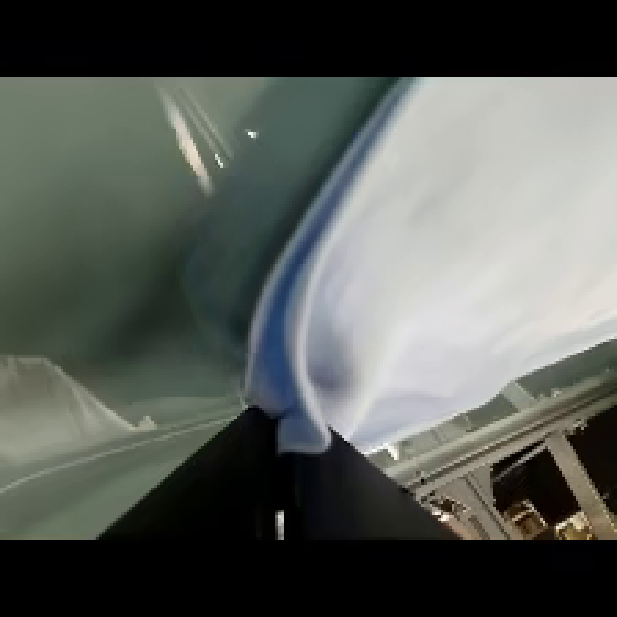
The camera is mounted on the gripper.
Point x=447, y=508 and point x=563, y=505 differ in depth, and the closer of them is point x=447, y=508.
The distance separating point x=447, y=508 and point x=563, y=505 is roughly 7.7 inches.
